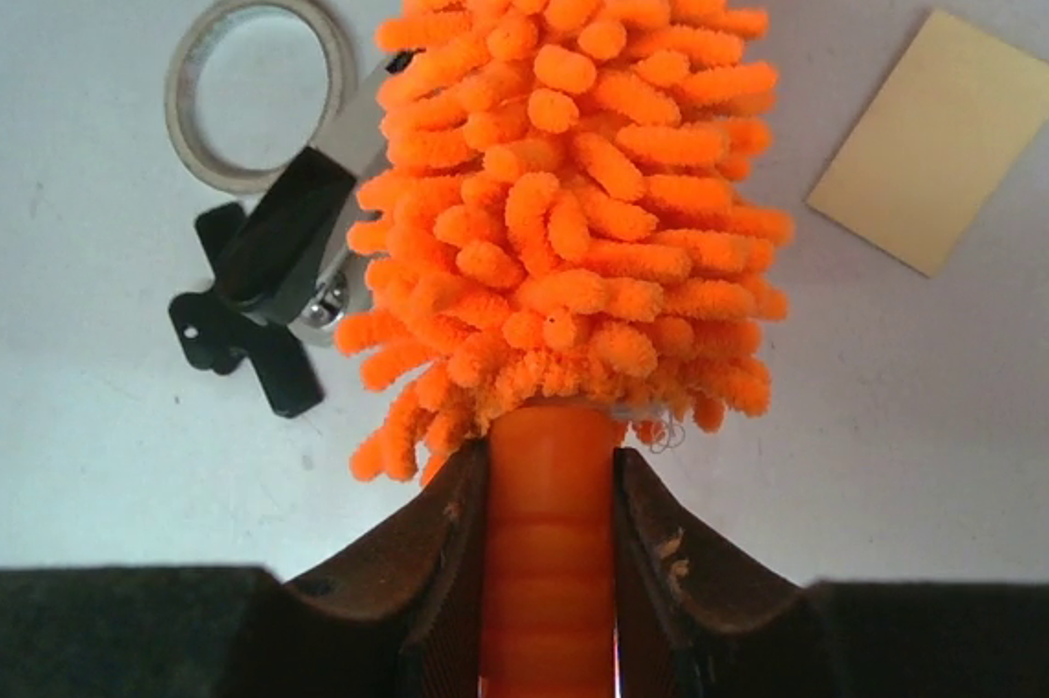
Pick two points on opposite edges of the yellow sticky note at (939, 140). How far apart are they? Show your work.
Actual size ≈ 5.1 cm
Endpoints: (875, 97), (1000, 181)
Size in the image = √((1000 - 875)² + (181 - 97)²) = 151 px
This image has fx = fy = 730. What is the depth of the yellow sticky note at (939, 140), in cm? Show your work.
Depth = focal length · actual size / size in the image = 730 · 5.1 / 151 = 24.7 cm
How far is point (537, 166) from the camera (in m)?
0.14
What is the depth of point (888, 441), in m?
0.26
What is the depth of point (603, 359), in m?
0.13
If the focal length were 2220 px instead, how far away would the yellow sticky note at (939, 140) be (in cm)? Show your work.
Depth = focal length · actual size / size in the image = 2220 · 5.1 / 151 = 75.0 cm
